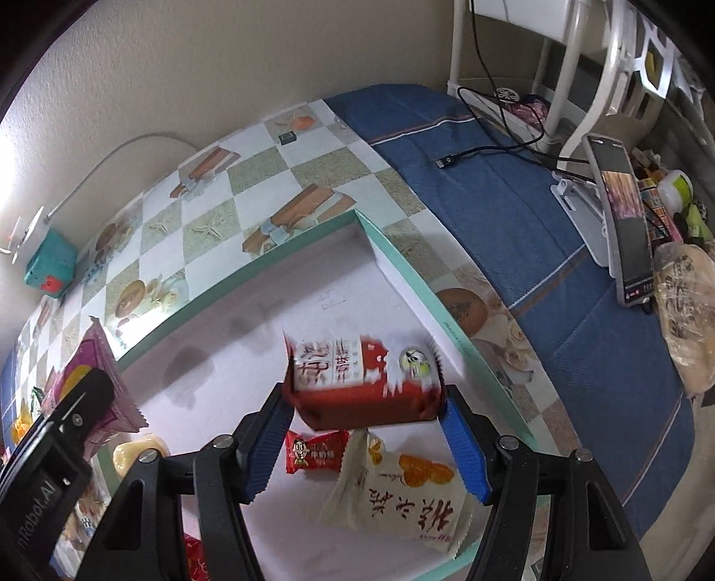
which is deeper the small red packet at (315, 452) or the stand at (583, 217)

The stand

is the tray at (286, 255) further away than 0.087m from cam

Yes

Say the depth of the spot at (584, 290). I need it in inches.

7.3in

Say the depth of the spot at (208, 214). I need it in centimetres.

24.3cm

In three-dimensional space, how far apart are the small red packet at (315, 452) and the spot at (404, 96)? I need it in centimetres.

45.3cm

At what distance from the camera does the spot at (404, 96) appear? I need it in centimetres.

31.6cm

